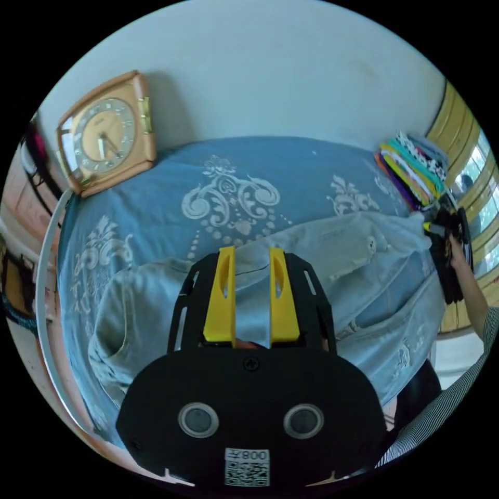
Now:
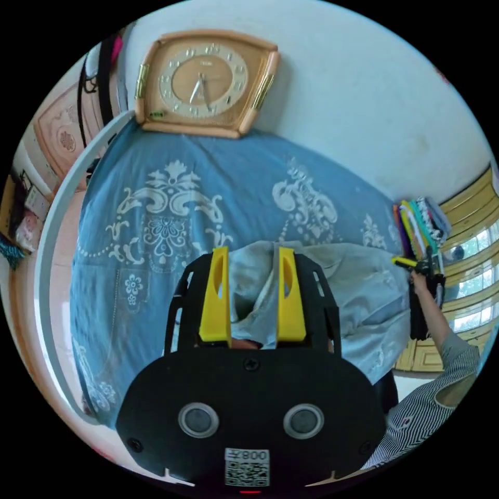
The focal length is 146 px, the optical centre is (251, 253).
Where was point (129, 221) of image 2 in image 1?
[80, 280]
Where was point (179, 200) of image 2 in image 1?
[104, 251]
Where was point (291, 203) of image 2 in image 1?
[205, 207]
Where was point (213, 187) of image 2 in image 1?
[125, 228]
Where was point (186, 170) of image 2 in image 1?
[108, 222]
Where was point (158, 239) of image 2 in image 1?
[95, 290]
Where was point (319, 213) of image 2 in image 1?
[249, 202]
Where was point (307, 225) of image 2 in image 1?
[229, 225]
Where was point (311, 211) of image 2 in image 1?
[233, 206]
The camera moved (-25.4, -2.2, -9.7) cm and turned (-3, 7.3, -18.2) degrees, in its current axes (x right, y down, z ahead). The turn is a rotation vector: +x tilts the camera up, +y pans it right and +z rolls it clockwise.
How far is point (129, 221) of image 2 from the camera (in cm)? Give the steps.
Same point in image 1: (80, 280)
Lens distortion: too large to triangulate
Estimated depth: about 27.5 cm
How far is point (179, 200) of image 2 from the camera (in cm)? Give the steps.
Same point in image 1: (104, 251)
Lens distortion: too large to triangulate
Estimated depth: about 33.5 cm
